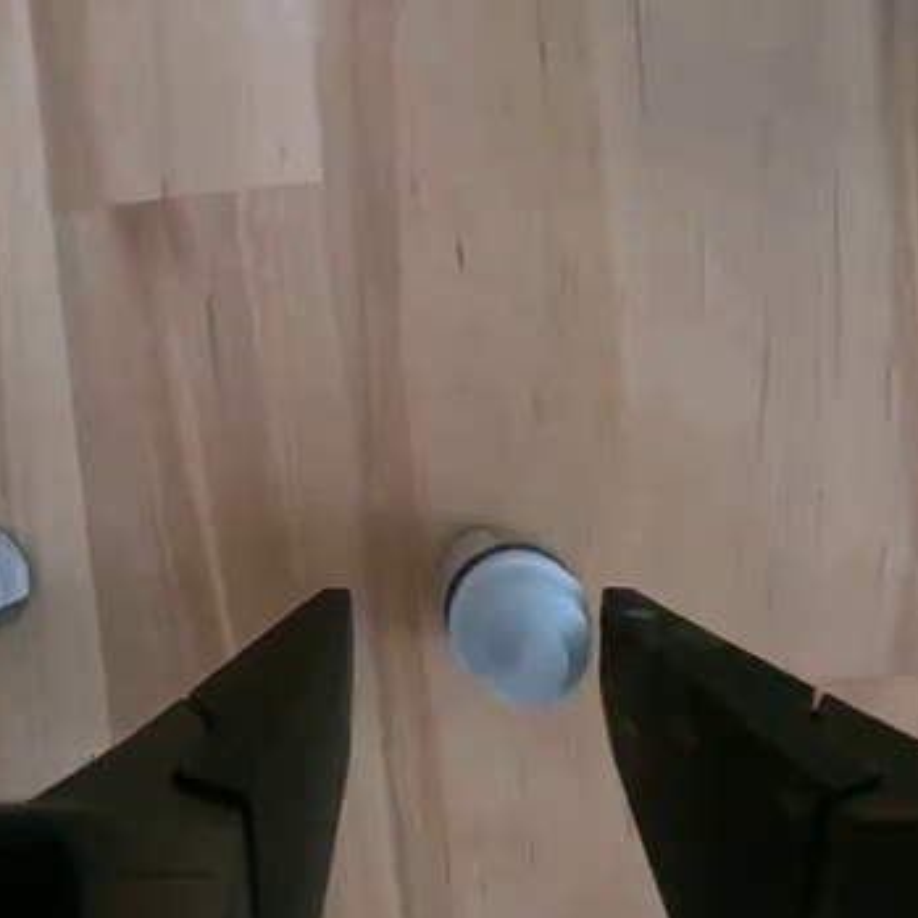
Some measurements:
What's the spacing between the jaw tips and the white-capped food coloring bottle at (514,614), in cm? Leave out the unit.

0.9

